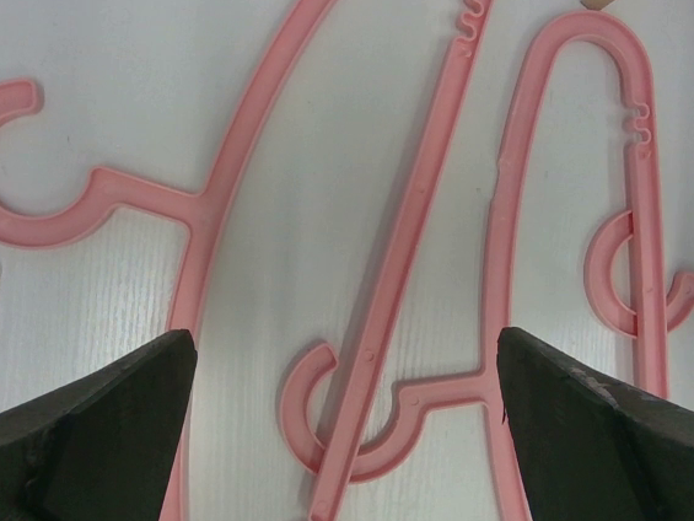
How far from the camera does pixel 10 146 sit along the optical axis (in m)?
0.249

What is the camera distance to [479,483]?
295 millimetres

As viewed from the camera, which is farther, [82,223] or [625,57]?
[625,57]

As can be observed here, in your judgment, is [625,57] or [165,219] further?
[625,57]

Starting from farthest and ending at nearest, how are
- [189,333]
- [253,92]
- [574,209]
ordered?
1. [574,209]
2. [253,92]
3. [189,333]

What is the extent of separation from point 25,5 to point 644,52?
33.6cm

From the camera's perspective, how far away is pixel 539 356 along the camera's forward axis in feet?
0.408

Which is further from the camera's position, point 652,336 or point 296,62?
point 652,336

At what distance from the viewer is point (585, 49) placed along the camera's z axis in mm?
311

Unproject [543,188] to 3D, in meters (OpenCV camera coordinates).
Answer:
(0.113, -0.041, 0.305)

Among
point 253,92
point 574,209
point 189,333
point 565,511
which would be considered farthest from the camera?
point 574,209

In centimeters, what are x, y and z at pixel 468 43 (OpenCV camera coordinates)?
(6.7, -12.0, 29.5)

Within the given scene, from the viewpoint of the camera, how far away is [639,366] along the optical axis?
0.316 m

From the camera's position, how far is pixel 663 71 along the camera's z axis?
12.67 inches

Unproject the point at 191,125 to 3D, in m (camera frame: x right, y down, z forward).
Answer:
(-0.077, -0.067, 0.265)

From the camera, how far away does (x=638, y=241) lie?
1.024 ft

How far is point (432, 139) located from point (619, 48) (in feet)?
0.434

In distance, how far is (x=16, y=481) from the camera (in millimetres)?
74

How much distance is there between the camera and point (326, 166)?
0.915 ft

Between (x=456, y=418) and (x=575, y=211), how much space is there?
0.138 m

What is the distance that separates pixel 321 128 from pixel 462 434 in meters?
0.184

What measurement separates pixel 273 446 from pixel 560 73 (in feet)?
0.865

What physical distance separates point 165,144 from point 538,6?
222mm
